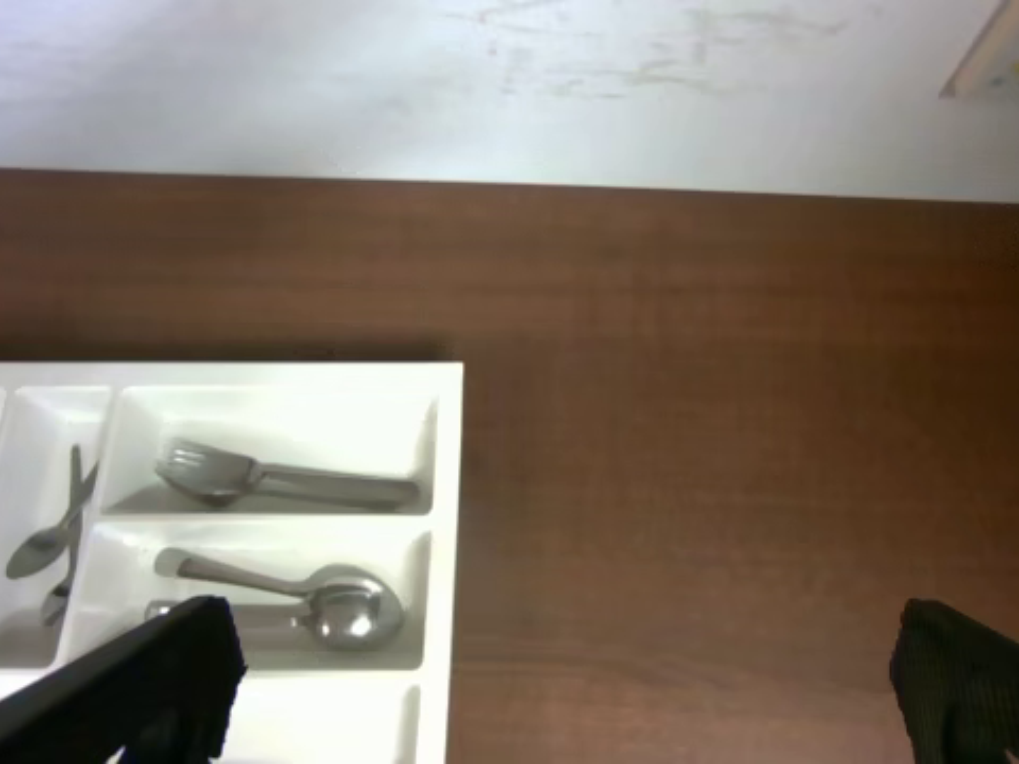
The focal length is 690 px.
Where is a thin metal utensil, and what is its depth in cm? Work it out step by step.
Position in the image: (213, 474)
Endpoints: (158, 464), (396, 509)
Size in pixels = √((396 − 158)² + (509 − 464)²) = 242 px
True size ≈ 18.9 cm
Depth = focal length × true size / size in pixels = 690 × 18.9 / 242 = 53.9 cm
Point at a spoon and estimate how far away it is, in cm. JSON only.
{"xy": [349, 612], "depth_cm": 49.8}
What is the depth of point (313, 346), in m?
0.586
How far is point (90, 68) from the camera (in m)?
0.532
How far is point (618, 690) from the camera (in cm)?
49.1
